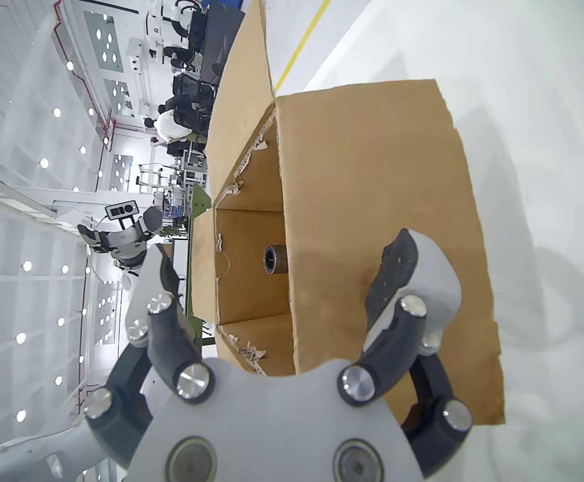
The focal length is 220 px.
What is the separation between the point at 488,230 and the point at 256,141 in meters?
0.22

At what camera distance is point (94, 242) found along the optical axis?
1.333ft

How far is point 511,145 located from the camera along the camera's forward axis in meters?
0.15

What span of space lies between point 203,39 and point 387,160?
155.13 inches

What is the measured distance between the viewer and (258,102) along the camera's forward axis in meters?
0.19

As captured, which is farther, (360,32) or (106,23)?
(106,23)

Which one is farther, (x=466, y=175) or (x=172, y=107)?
(x=172, y=107)

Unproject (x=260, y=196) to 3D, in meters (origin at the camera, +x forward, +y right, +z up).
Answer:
(0.371, -0.039, 0.061)

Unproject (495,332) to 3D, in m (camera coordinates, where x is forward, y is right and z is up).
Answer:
(0.126, 0.137, -0.064)

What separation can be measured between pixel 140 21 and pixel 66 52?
6.246 ft

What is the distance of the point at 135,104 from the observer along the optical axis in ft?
18.29

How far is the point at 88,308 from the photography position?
562.7 cm

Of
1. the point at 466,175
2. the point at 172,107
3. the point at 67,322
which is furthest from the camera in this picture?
the point at 67,322

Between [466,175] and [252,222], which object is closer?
[466,175]

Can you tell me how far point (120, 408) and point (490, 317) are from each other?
0.19 meters

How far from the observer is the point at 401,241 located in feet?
0.30

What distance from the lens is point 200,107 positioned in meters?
3.61

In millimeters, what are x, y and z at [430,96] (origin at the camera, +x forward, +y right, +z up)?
(149, 108, 99)

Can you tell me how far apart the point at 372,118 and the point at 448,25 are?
16.1 cm

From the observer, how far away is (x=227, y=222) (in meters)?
0.43

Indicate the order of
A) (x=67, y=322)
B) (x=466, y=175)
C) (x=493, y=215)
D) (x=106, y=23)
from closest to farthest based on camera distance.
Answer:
(x=466, y=175) → (x=493, y=215) → (x=106, y=23) → (x=67, y=322)

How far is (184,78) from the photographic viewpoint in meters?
3.36

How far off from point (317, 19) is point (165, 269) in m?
2.17
